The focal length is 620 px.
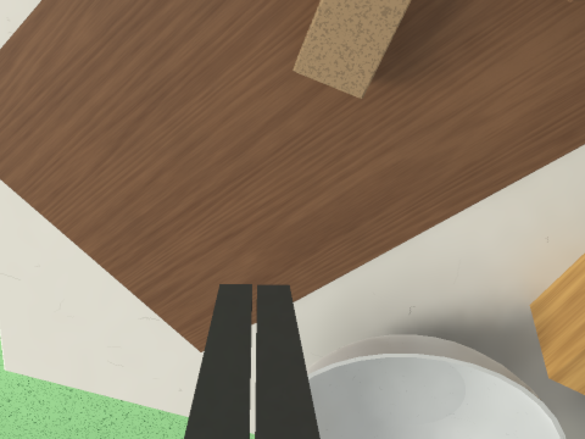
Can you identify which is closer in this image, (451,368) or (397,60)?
(397,60)

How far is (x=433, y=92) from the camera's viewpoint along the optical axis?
31.1 centimetres

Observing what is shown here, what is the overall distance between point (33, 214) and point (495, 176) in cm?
27.9

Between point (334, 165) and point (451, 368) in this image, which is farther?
point (451, 368)

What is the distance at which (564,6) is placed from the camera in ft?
0.923

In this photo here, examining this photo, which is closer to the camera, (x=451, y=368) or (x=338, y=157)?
(x=338, y=157)

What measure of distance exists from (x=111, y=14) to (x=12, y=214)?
159 mm

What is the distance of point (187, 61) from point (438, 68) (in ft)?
0.410

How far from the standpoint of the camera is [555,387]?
417mm

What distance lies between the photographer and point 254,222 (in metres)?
0.371

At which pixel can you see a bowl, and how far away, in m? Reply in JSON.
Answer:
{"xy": [423, 393], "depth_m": 0.431}

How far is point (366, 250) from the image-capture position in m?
0.372

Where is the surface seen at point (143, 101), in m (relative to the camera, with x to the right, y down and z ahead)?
(-0.081, -0.064, 0.334)

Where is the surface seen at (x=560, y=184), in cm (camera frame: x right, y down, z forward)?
(13.9, -1.8, 33.3)

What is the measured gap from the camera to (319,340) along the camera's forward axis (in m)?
0.422

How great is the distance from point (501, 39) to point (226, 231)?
184mm

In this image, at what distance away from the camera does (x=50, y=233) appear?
398mm

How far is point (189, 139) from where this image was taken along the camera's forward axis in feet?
1.128
